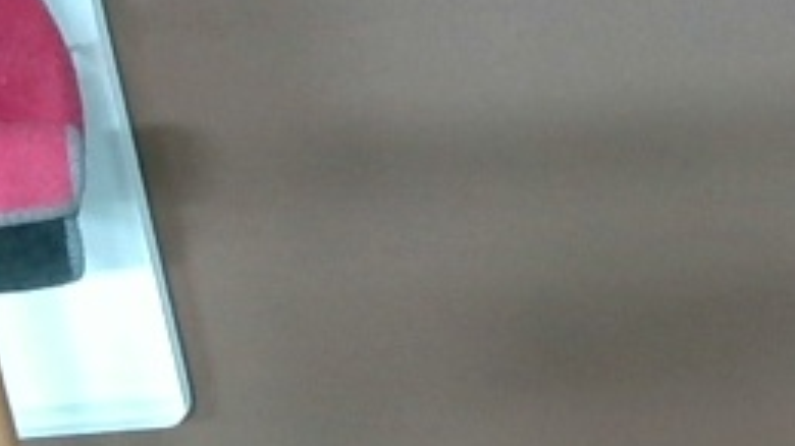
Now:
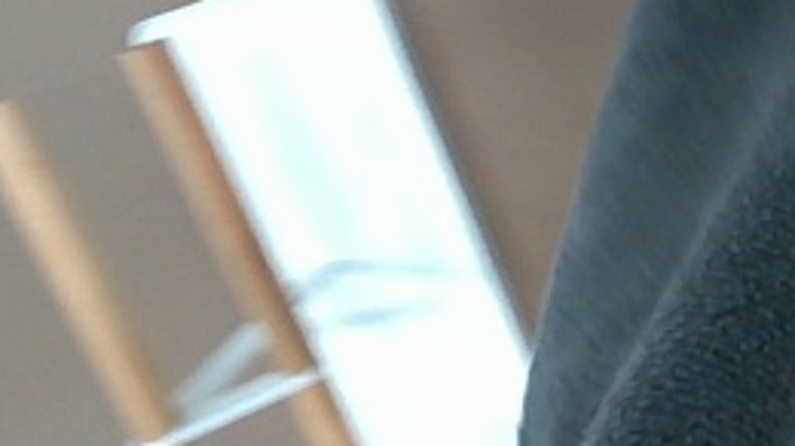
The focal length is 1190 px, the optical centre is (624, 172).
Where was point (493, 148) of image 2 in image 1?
[165, 104]
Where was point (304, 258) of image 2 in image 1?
out of view
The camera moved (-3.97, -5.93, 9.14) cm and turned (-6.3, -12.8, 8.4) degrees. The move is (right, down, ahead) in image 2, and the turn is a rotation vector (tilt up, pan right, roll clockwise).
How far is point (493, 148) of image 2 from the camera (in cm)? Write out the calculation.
Same point in image 1: (165, 104)
Lens distortion: small
Without the rotation = (165, 104) rotated by (6.3, 12.8, -8.4) degrees = (433, 25)
Parallax in y = 25 − 148 = -123 px
Pixels from centre = 25 − 172 = -147 px
Depth = (focal length × move down − pixels from centre × move ahead) / parallax = (1190 × (-5.93) − (-147) × 9.14) / (-123) = (-7056.7 − (-1343.58)) / (-123) = -5713.12 / (-123) = 46.4 cm
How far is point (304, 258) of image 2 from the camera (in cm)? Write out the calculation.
Same point in image 1: out of view, so can't triangulate
Depth by eye ≈ 49.8 cm
